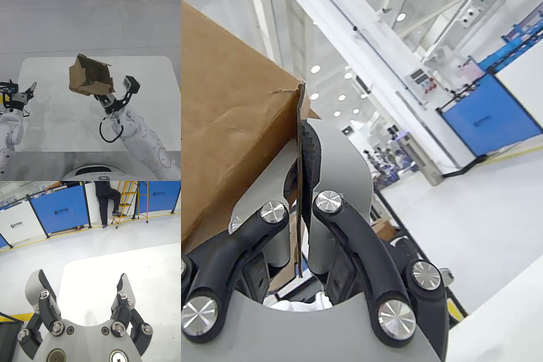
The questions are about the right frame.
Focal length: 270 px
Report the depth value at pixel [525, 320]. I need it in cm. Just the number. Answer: 50.7
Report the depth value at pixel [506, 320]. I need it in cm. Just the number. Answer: 53.2
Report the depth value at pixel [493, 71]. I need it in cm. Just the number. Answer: 327.3
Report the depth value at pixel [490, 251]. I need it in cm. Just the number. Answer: 220.8
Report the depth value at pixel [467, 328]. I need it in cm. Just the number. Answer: 57.5
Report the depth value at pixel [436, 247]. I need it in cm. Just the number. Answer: 285.0
